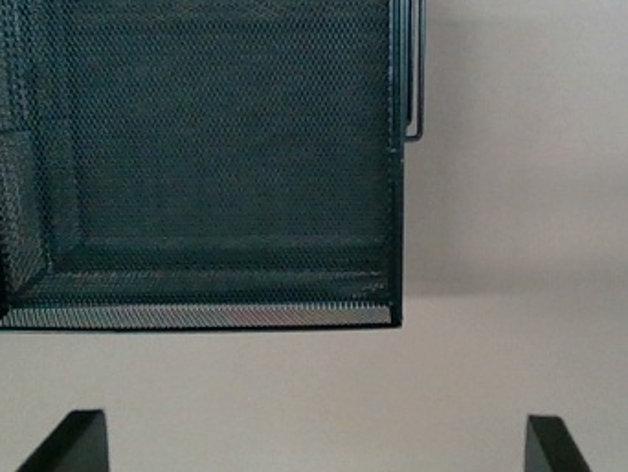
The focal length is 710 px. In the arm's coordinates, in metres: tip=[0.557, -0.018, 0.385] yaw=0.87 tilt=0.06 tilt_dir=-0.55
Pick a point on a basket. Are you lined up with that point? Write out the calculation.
Basket: pixel (147, 169)
Spot straight below the gripper: (346, 166)
Error right in the image: about -0.150 m
Error up in the image: about -0.001 m
Image right, in the arm's axes = (cos(yaw), sin(yaw)) = (cos(0.87), sin(0.87)) = (0.645, 0.764)
Image up, in the arm's axes = (-sin(yaw), cos(yaw)) = (-0.764, 0.645)
Move = error right * image right + error up * image up = -0.150 * (0.645, 0.764) + (-0.001) * (-0.764, 0.645) = (-0.096, -0.115) m
Goal = tip + move = (0.557, -0.018) + (-0.096, -0.115) = (0.461, -0.133) m
Length of the move = sqrt((-0.096)^2 + (-0.115)^2) = 0.150 m
Lined up (within 0.02 m)? 0.150 >= 0.02, so no
